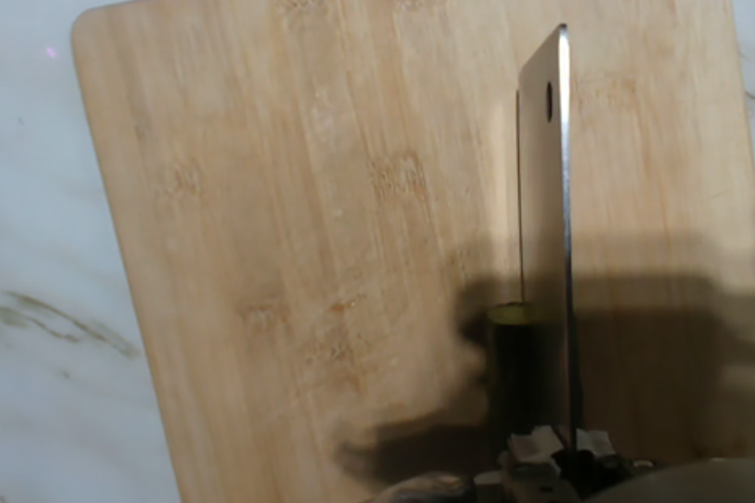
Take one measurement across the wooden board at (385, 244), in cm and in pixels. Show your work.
Physical span ≈ 23.2 cm
Opposite edges: (133, 294), (751, 172)
Span in the image = √((751 − 133)² + (294 − 172)²) = 630 px
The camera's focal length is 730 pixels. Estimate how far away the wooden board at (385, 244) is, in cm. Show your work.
Depth = focal length × physical span ÷ span in the image = 730 × 23.2 ÷ 630 = 26.9 cm
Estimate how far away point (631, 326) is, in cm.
27.3
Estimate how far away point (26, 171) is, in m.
0.288
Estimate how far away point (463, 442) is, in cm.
28.2
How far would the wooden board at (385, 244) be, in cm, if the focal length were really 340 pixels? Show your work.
Depth = focal length × physical span ÷ span in the image = 340 × 23.2 ÷ 630 = 12.5 cm
